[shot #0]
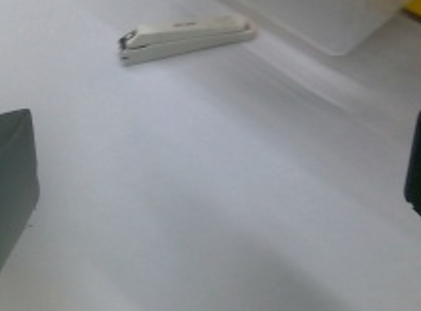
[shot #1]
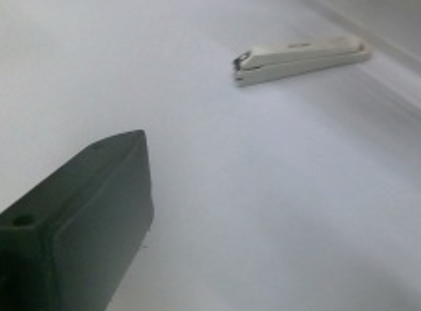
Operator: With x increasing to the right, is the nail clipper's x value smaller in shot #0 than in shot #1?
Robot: yes
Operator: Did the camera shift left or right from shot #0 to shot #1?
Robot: left
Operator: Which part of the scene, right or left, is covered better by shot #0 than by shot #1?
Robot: right
